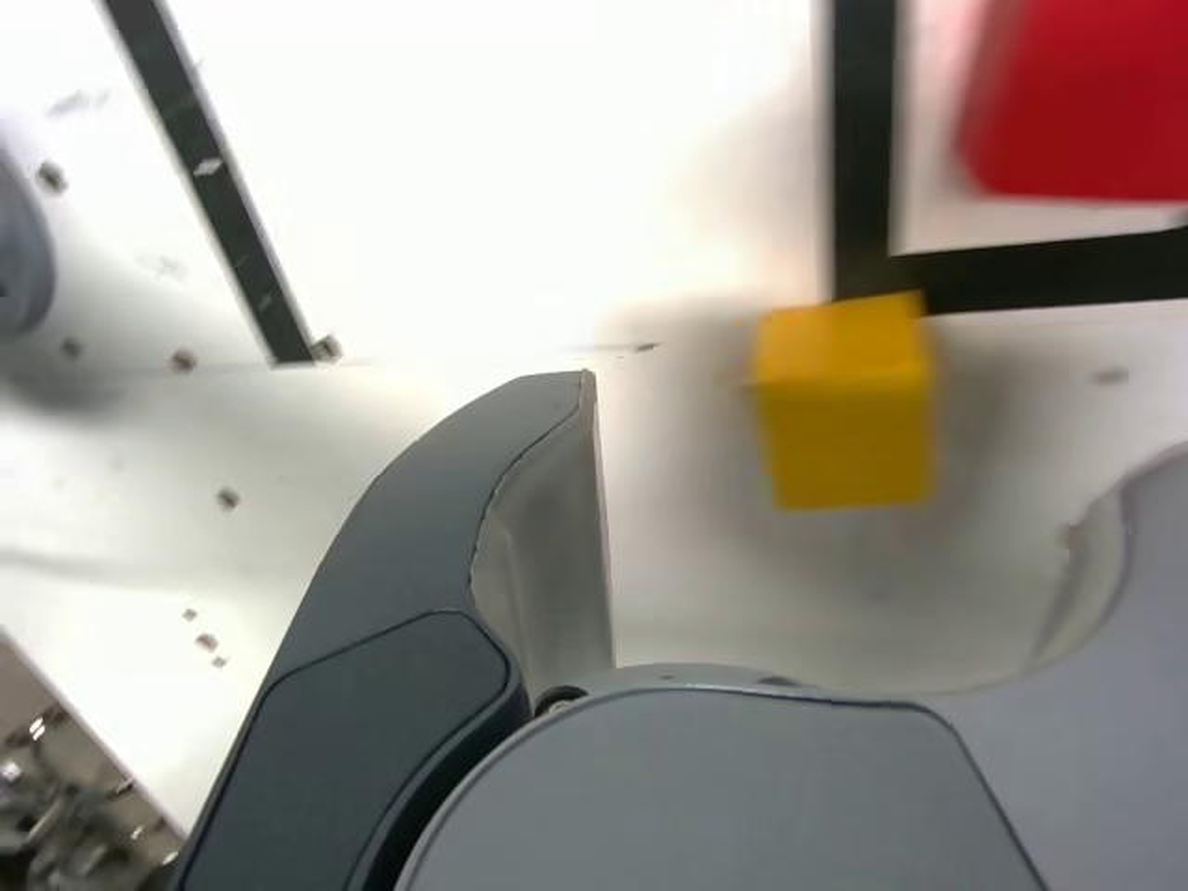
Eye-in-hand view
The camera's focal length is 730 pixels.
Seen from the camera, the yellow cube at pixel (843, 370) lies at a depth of 16.9 cm.
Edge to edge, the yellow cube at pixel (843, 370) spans 3.9 cm.
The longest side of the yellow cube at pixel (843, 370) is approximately 5.5 cm.
